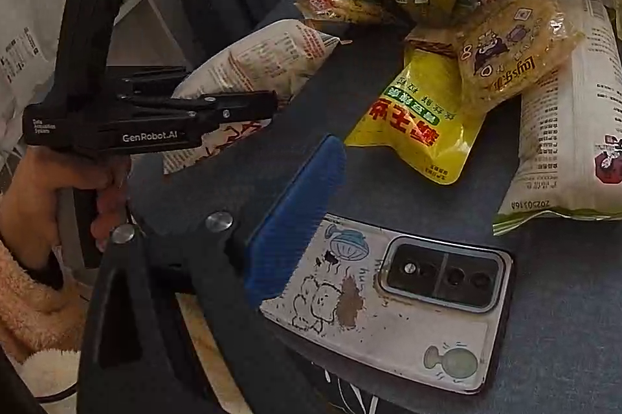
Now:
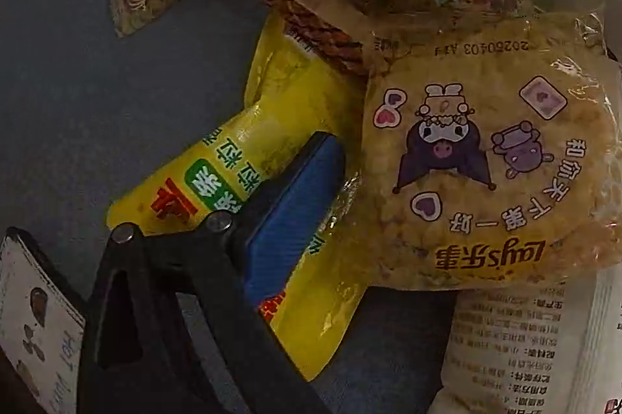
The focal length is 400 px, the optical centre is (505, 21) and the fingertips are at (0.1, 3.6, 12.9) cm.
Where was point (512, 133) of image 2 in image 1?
[513, 32]
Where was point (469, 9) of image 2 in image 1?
[490, 4]
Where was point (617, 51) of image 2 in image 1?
out of view
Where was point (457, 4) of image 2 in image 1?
[483, 5]
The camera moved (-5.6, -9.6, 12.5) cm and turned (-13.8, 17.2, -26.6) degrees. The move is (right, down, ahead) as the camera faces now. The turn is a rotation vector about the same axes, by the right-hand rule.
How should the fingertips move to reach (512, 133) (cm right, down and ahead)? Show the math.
Match in image 1: (513, 32)
Lens distortion: small
Corrected for the turn = (513, 32) rotated by (13.8, -17.2, 26.6) degrees = (410, -91)
Parallax in y = -91 - 133 = -224 px
Pixels from centre = -91 - 21 = -112 px
Depth = (focal length × move down - pixels from centre × move ahead) / parallax = (400 × (-9.6) - (-112) × 12.5) / (-224) = (-3840 - (-1400)) / (-224) = -2440 / (-224) = 10.9 cm
Right of the camera = (x - centre x) × depth / focal length = (512 - 505) × 10.9 / 400 = 0.2 cm
Down from the camera = (y - centre y) × depth / focal length = (133 - 21) × 10.9 / 400 = 3.1 cm
From the fingertips = (right, down, depth) - fingertips = (0.2, 3.1, 10.9) - (0.1, 3.6, 12.9) = (0.1, -0.5, -2.0) cm
Between the fingers? maybe
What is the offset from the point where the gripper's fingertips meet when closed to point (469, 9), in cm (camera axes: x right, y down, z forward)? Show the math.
Match in image 1: (490, 4)
Lens distortion: small
Corrected for the turn = (490, 4) rotated by (13.8, -17.2, 26.6) degrees = (399, -131)
Parallax in y = -131 - 9 = -140 px
Pixels from centre = -131 - 21 = -152 px
Depth = (focal length × move down - pixels from centre × move ahead) / parallax = (400 × (-9.6) - (-152) × 12.5) / (-140) = (-3840 - (-1900)) / (-140) = -1940 / (-140) = 13.9 cm
Right of the camera = (x - centre x) × depth / focal length = (469 - 505) × 13.9 / 400 = -1.3 cm
Down from the camera = (y - centre y) × depth / focal length = (9 - 21) × 13.9 / 400 = -0.4 cm
From the fingertips = (right, down, depth) - fingertips = (-1.3, -0.4, 13.9) - (0.1, 3.6, 12.9) = (-1.4, -4.0, 1.0) cm
Between the fingers? no
